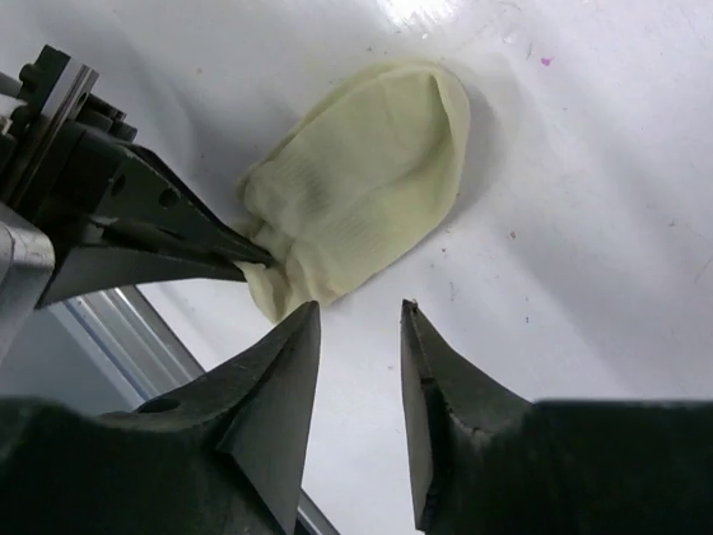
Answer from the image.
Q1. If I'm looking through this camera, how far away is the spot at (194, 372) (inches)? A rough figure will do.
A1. It's roughly 14in from the lens.

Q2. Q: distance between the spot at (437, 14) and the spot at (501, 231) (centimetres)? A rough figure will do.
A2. roughly 9cm

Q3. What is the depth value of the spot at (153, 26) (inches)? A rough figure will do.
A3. Maybe 9in.

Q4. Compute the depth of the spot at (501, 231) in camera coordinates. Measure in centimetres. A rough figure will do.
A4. Around 20cm.

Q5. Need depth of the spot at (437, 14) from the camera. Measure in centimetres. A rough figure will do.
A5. The camera is 18cm from the spot at (437, 14).

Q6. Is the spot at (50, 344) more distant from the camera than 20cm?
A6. yes

